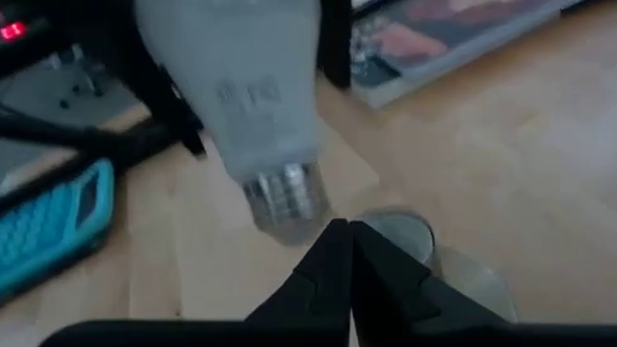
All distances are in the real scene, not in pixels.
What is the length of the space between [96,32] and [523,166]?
25.9 centimetres

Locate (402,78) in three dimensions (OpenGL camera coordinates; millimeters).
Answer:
(85, 87, -371)

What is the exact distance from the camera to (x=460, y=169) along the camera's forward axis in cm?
28.8

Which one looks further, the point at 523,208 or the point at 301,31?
the point at 523,208

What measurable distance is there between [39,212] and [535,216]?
44.0 centimetres

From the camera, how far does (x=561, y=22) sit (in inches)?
14.76

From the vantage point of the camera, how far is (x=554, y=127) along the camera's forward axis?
0.286m

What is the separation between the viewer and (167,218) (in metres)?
0.368

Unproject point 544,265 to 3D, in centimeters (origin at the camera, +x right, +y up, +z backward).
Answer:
(12.6, -4.9, -21.8)

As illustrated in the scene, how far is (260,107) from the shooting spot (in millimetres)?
124

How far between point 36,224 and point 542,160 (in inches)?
17.33

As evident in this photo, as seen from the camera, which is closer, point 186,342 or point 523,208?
point 186,342

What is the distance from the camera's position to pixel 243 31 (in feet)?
0.391

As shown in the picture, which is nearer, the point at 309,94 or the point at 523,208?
the point at 309,94

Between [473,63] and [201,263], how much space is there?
0.978 feet

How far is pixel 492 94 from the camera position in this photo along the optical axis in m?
0.335

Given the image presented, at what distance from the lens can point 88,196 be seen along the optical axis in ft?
1.328

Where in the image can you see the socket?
(405, 234)
